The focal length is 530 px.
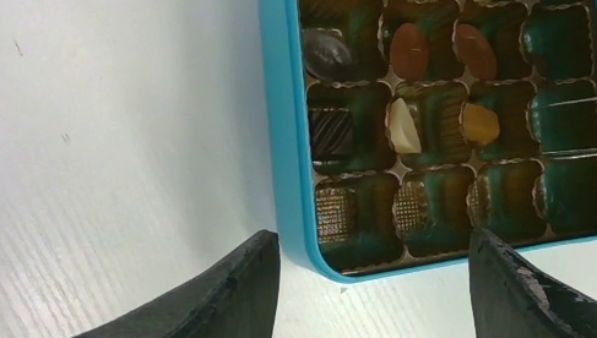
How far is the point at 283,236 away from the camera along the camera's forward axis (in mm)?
270

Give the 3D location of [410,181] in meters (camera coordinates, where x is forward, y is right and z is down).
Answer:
(0.278, 0.060, 0.007)

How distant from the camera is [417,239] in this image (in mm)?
268

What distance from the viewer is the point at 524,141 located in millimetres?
276

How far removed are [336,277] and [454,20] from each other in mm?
146

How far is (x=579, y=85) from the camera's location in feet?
0.915

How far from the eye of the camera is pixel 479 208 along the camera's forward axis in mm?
279

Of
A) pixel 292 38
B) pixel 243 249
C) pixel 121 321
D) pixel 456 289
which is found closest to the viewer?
pixel 121 321

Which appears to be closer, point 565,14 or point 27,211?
point 27,211

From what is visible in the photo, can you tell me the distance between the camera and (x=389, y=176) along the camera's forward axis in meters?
0.256

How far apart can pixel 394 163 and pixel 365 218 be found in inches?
1.71

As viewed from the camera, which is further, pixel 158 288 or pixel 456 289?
pixel 456 289

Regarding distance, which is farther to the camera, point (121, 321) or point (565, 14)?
point (565, 14)

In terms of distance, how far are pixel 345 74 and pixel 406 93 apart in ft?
0.119

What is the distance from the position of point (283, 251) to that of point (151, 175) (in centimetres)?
7.5

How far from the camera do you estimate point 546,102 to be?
284 millimetres

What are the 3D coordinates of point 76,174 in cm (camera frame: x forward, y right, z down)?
(25.8, -9.9, 0.3)

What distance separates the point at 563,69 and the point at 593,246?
131mm

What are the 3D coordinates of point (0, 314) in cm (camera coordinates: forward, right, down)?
(24.8, -12.6, 6.3)

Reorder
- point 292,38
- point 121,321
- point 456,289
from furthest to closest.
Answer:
point 456,289, point 292,38, point 121,321

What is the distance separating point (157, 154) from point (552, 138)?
0.213 m

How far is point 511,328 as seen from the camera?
95mm

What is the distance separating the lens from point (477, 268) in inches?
5.00
